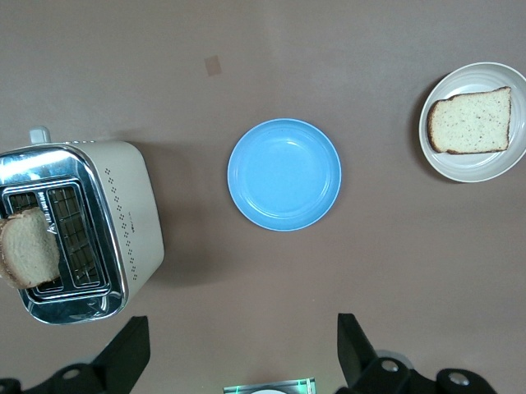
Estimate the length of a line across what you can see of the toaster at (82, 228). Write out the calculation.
True size ≈ 24.3 cm
Edge pixels: (61, 143), (104, 316)
Size in pixels = sqrt((104 - 61)^2 + (316 - 143)^2) = 178 px
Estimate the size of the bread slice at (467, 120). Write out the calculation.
True size ≈ 13.6 cm
Edge pixels: (428, 123), (510, 118)
Size in pixels = sqrt((510 - 428)^2 + (123 - 118)^2) = 82 px
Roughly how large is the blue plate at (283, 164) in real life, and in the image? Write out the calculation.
True size ≈ 19.9 cm
Edge pixels: (284, 119), (284, 231)
Size in pixels = 231 - 119 = 112 px
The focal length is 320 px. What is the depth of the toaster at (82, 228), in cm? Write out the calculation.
Depth = focal length * true size / size in pixels = 320 * 24.3 / 178 = 43.7 cm
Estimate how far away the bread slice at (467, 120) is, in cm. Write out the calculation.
Depth = focal length * true size / size in pixels = 320 * 13.6 / 82 = 53.1 cm
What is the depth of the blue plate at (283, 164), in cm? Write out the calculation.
Depth = focal length * true size / size in pixels = 320 * 19.9 / 112 = 56.9 cm
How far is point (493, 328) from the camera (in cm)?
64.1
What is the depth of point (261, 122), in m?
0.563
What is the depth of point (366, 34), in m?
0.531
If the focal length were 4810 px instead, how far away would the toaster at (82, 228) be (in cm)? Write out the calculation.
Depth = focal length * true size / size in pixels = 4810 * 24.3 / 178 = 656.6 cm
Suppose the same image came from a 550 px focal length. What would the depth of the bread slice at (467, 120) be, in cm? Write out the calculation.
Depth = focal length * true size / size in pixels = 550 * 13.6 / 82 = 91.2 cm
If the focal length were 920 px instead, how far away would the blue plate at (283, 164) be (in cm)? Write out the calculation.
Depth = focal length * true size / size in pixels = 920 * 19.9 / 112 = 163.5 cm
